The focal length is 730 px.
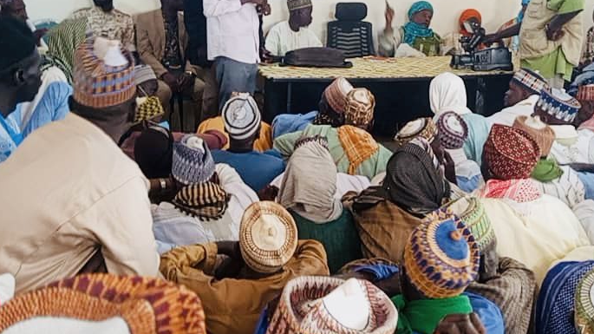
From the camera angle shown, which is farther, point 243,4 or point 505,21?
point 505,21

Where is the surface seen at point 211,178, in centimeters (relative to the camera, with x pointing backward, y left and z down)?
(-246, 29, 4)

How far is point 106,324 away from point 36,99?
8.63ft

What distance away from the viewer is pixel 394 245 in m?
2.21

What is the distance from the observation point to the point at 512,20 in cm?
727

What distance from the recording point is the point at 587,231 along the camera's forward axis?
8.21 feet

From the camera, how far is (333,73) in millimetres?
5443

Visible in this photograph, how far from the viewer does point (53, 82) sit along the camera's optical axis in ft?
10.4

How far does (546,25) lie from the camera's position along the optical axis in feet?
17.6

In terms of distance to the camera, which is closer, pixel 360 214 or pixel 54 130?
pixel 54 130

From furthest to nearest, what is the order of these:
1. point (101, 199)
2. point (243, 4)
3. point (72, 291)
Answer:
1. point (243, 4)
2. point (101, 199)
3. point (72, 291)

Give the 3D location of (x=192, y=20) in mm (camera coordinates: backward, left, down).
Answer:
(-5735, 827, -1157)

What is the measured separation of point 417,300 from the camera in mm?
1621

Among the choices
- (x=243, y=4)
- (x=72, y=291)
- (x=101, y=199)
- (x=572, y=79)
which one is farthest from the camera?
(x=572, y=79)

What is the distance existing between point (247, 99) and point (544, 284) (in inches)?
66.3

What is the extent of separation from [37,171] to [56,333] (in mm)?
816

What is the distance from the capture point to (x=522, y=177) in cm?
245

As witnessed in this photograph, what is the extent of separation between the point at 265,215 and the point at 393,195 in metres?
0.56

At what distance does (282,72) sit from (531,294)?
3699 millimetres

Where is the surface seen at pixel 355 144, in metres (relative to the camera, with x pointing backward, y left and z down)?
(-3.16, -0.25, -0.10)

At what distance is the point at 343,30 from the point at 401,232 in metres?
4.79

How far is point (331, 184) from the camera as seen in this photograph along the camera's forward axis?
2.40 m

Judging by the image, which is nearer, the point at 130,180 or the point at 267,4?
the point at 130,180
